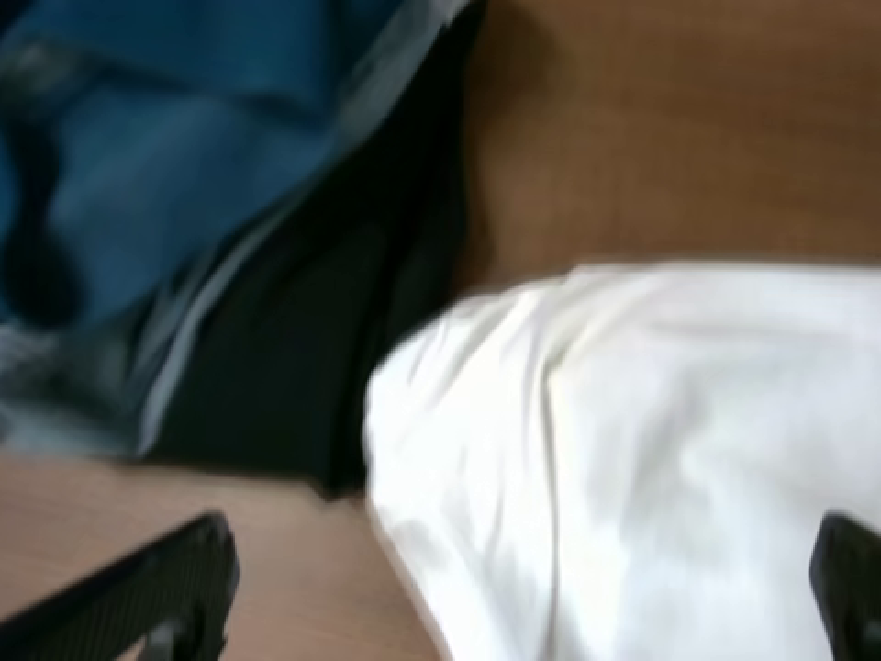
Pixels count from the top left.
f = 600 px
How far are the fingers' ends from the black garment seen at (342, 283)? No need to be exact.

Estimated at 15 centimeters.

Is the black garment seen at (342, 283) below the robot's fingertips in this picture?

No.

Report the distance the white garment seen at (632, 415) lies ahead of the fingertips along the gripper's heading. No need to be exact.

Around 12 centimeters to go.

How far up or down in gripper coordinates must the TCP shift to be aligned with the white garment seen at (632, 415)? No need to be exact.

Move the gripper 6 centimeters down.

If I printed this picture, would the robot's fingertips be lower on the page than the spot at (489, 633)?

No.

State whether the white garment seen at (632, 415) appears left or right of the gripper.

Going by the photo, right.

